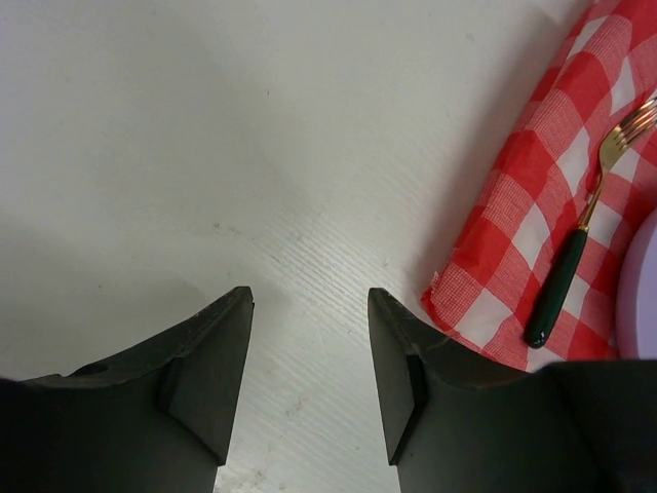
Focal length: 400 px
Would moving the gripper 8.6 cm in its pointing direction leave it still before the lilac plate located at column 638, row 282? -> No.
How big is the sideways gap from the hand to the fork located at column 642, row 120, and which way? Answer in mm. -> Right by 223 mm.
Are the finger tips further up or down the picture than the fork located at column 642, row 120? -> Down.
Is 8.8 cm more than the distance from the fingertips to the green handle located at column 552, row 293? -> No.
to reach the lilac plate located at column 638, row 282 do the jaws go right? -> Yes.
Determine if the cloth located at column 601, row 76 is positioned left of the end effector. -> No.
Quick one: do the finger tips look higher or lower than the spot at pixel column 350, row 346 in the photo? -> Higher.
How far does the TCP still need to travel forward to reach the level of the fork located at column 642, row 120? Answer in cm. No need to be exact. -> 16 cm.
